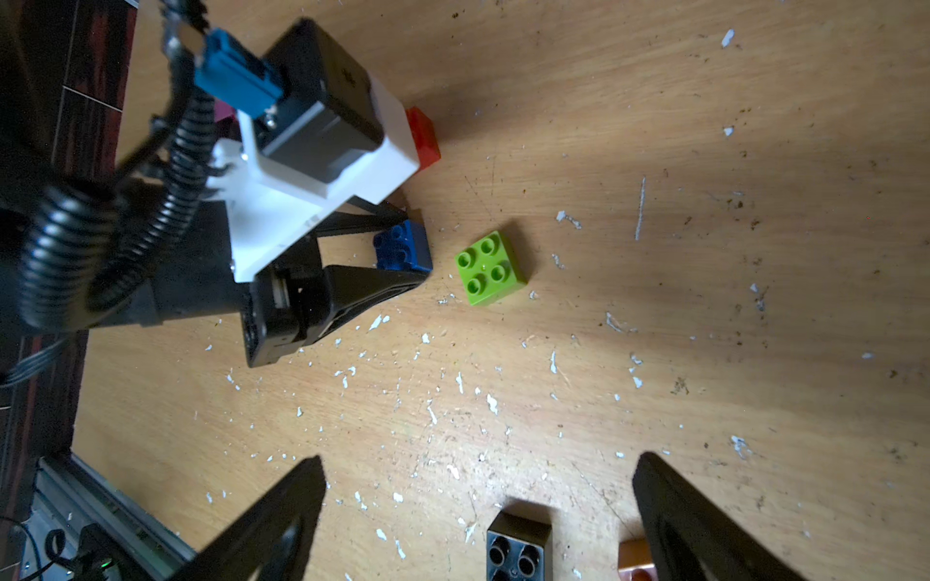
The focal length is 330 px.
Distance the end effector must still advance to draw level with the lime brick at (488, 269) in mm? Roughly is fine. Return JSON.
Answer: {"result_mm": 110}
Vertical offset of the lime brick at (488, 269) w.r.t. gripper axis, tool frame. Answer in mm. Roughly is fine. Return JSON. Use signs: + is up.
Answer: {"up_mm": 13}
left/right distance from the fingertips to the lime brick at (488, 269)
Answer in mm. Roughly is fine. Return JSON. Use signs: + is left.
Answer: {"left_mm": -10}
